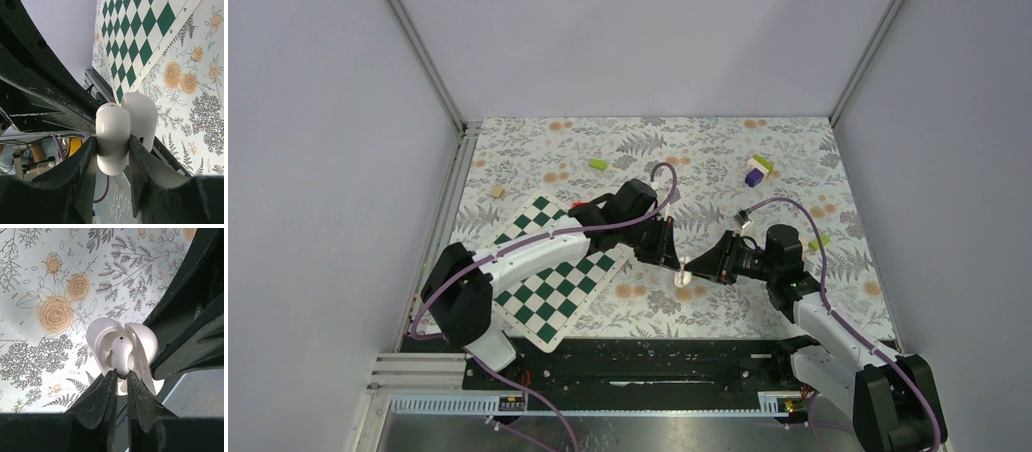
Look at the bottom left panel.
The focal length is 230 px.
Looking through the camera, point [84, 379] is about 313 millimeters away.
Looking through the camera, the earbud at [121, 355] is about 138 millimeters away.
Looking through the camera, point [66, 326] is about 278 millimeters away.
Looking through the camera, point [162, 242] is about 336 millimeters away.
Looking through the camera, point [30, 260] is about 237 millimeters away.
